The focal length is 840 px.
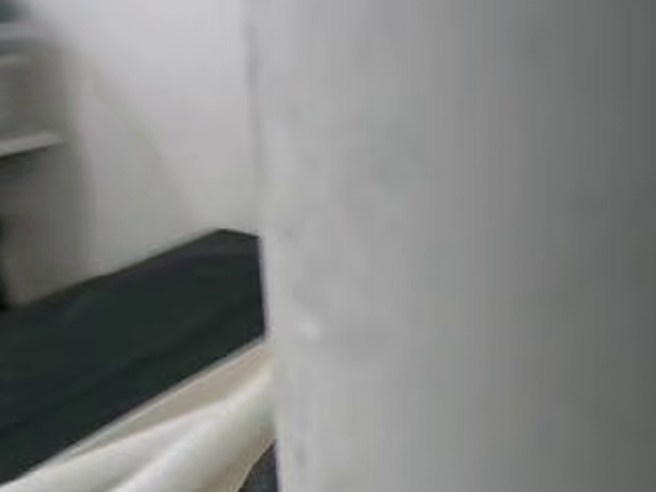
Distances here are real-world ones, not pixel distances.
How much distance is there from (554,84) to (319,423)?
29 mm

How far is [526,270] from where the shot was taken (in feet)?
0.15

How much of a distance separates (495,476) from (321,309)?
17 millimetres

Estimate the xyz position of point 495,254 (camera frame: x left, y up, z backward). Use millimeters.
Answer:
(-10, -1, -47)

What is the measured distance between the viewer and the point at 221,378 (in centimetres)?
54.8

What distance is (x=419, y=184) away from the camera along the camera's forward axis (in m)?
0.05

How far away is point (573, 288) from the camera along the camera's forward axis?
4.6 cm

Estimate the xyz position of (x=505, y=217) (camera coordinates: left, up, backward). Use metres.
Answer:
(-0.010, 0.002, -0.047)

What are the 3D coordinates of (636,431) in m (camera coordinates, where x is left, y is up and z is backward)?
(-0.018, -0.011, -0.046)

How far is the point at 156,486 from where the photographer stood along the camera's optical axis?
1.506ft

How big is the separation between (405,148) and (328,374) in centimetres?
1.8

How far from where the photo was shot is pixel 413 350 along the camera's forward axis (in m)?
0.05

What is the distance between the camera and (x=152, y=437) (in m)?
0.48

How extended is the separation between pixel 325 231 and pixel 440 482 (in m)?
0.02

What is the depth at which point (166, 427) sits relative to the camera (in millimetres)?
493

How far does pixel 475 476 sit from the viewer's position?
0.05 m

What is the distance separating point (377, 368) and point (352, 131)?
0.050ft

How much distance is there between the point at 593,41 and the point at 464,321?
1.8 centimetres
